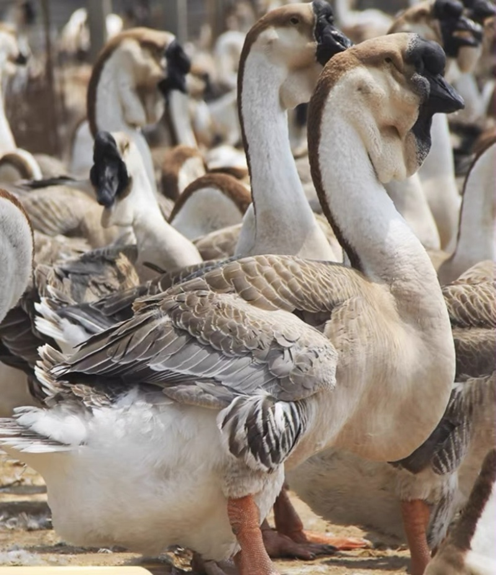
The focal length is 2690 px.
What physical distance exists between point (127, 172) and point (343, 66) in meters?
5.63

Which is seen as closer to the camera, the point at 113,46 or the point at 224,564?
the point at 224,564

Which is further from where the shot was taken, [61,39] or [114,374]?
[61,39]

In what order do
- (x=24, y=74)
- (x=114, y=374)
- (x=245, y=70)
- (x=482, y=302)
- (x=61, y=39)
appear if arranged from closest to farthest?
(x=114, y=374)
(x=482, y=302)
(x=245, y=70)
(x=24, y=74)
(x=61, y=39)

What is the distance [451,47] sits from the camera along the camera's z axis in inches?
846

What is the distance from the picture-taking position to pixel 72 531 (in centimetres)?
1052

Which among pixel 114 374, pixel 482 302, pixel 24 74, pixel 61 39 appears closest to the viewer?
pixel 114 374

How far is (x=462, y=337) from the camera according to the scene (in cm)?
1217

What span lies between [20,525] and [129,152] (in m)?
4.16

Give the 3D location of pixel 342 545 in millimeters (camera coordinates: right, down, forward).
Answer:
(465, 1268, 13227)

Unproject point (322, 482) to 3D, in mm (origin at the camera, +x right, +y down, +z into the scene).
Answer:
(348, 909, 12523)

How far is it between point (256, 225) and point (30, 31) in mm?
48575

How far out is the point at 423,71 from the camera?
11.5 m

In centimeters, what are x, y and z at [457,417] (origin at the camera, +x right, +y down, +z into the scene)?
(92, 57, 1184)

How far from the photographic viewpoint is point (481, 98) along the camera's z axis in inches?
1597

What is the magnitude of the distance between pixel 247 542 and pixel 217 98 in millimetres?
39888

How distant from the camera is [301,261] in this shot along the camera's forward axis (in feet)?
35.7

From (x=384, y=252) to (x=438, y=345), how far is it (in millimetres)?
556

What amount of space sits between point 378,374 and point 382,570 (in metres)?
1.90

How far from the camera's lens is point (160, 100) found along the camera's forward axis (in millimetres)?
22391

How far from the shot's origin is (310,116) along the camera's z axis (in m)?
11.7

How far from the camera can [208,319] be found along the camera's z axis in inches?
406

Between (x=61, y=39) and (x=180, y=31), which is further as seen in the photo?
(x=61, y=39)
